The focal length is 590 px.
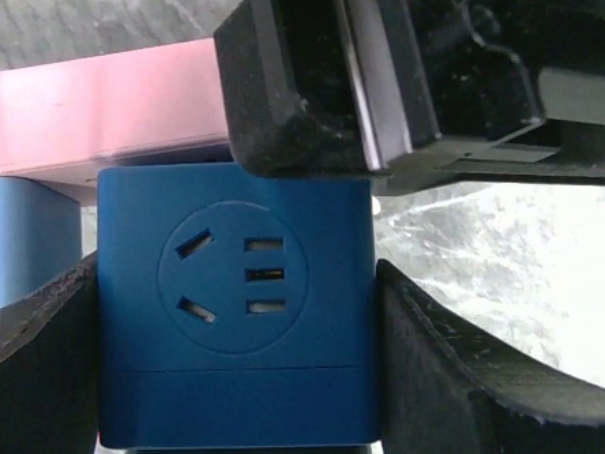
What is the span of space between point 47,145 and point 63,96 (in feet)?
0.042

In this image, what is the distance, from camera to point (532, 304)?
0.231 meters

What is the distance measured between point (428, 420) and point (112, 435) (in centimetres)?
6.3

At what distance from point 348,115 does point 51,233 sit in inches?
4.25

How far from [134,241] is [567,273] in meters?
0.172

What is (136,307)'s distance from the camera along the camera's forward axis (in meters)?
0.119

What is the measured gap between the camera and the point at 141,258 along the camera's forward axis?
0.120m

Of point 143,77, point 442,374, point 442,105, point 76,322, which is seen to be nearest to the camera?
point 442,105

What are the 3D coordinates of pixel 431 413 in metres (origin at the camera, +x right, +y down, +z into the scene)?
(0.020, 0.029, 0.093)

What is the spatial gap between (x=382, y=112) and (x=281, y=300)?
6.5cm

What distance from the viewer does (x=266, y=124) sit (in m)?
0.069

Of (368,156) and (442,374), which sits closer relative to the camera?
(368,156)

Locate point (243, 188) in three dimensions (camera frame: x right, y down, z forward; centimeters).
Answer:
(-1.2, -0.8, 12.2)

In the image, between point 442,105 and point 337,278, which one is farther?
point 337,278

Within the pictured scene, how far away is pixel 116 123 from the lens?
13.4 cm

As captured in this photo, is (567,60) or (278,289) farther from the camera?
(278,289)

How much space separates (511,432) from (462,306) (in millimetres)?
175

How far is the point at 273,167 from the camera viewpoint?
74mm

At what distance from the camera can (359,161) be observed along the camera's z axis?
0.072m

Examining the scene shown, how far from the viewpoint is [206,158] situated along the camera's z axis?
138 millimetres

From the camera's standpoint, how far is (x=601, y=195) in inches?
8.62

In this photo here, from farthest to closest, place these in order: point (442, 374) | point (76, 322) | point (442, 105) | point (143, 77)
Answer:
point (143, 77) → point (76, 322) → point (442, 374) → point (442, 105)

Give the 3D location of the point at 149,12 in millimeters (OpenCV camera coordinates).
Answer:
(-57, -79, 211)
